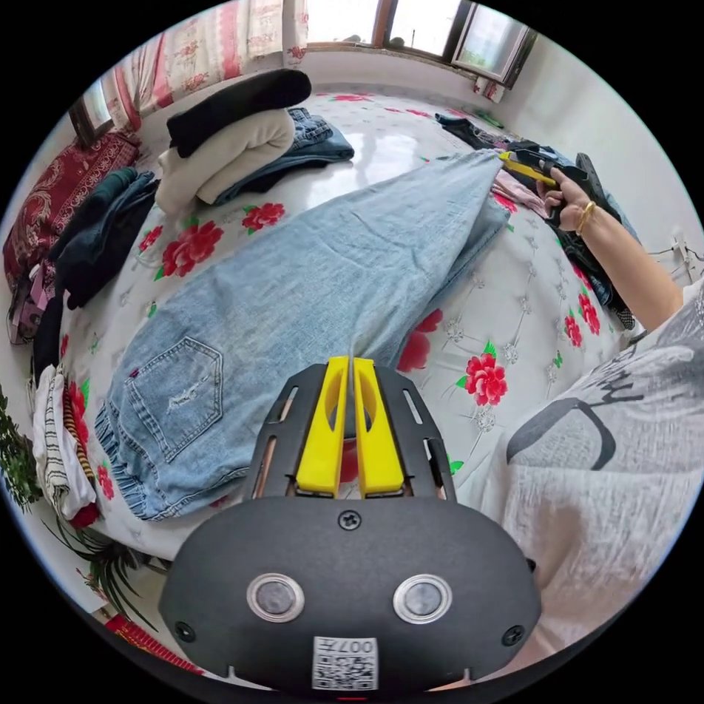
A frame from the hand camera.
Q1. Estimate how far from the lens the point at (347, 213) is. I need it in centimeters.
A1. The point at (347, 213) sits about 28.6 centimeters away.

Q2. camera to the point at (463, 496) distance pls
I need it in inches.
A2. Depth: 7.8 inches.

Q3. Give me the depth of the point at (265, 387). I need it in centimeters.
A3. It's 22.2 centimeters away.

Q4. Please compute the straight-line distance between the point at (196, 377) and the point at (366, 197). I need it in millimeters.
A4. Estimated: 375 millimeters.

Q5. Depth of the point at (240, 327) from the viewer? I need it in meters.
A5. Roughly 0.236 meters from the viewpoint.

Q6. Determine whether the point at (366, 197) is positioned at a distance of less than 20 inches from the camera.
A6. Yes

